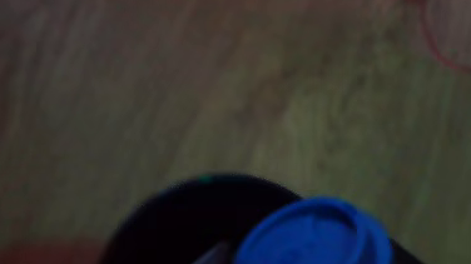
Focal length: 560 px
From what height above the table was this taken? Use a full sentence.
The camera is 27 cm above the table.
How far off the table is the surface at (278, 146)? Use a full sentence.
Relative to the table, the height of the surface at (278, 146) is 0 cm.
